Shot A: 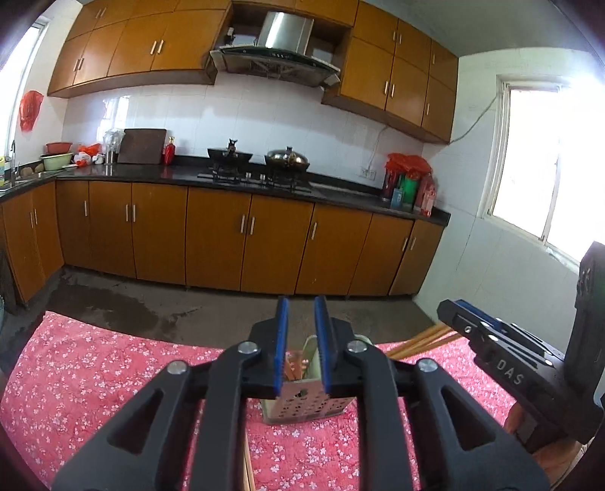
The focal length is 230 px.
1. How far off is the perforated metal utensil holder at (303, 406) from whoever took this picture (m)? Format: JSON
{"answer_m": 0.26}
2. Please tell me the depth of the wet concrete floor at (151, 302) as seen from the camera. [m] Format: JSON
{"answer_m": 1.26}
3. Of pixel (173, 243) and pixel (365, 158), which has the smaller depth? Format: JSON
{"answer": "pixel (173, 243)"}
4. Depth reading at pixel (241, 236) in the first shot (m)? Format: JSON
{"answer_m": 1.39}
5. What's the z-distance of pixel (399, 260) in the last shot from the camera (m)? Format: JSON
{"answer_m": 1.73}
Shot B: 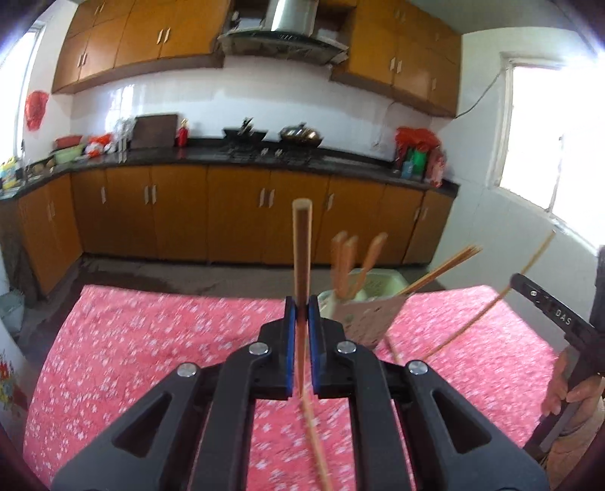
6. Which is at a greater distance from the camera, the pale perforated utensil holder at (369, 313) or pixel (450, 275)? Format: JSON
{"answer": "pixel (450, 275)"}
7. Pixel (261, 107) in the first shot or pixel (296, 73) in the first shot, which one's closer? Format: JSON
{"answer": "pixel (296, 73) in the first shot"}
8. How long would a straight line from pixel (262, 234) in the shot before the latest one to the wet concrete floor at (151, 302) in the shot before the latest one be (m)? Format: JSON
{"answer_m": 0.88}
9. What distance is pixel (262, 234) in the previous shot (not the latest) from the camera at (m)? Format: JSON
{"answer_m": 1.41}
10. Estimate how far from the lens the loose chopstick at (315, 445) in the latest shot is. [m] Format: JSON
{"answer_m": 0.22}
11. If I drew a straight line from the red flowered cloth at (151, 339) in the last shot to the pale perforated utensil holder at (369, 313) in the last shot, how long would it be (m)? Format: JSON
{"answer_m": 0.36}
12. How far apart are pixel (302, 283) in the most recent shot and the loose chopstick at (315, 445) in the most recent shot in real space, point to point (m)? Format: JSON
{"answer_m": 0.27}
